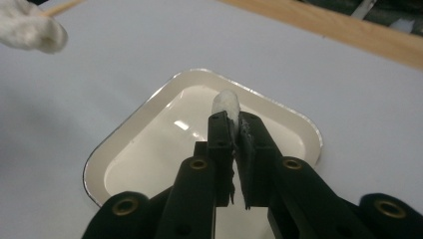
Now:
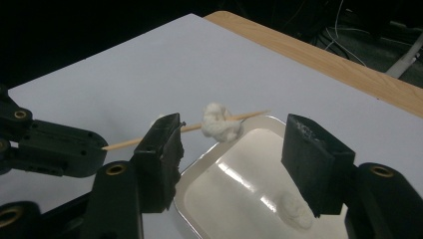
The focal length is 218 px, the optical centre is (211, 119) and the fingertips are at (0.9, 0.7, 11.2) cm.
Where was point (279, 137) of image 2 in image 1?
[216, 92]
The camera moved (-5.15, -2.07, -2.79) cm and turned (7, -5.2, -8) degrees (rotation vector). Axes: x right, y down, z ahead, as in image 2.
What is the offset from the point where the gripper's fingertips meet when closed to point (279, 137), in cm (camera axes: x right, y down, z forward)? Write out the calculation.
Same point in image 1: (216, 92)
Lens distortion: small
With the camera's turn undone = (216, 92) rotated by (-7, 5.2, 8) degrees = (238, 121)
Parallax in x = 238 - 279 = -41 px
Pixels from centre = 238 - 211 = 27 px
Depth = (focal length · move right - pixels from centre · move ahead) / parallax = (218 · (-5.15) - 27 · (-2.79)) / (-41) = (-1122.7 - (-75.33)) / (-41) = -1047.37 / (-41) = 25.5 cm
Right of the camera = (x - centre x) · depth / focal length = (279 - 211) · 25.5 / 218 = 8.0 cm
Down from the camera = (y - centre y) · depth / focal length = (137 - 119) · 25.5 / 218 = 2.1 cm
From the fingertips = (right, down, depth) - fingertips = (8.0, 2.1, 25.5) - (0.9, 0.7, 11.2) = (7.1, 1.4, 14.3) cm
If I closed now, would that point be between the fingertips? no
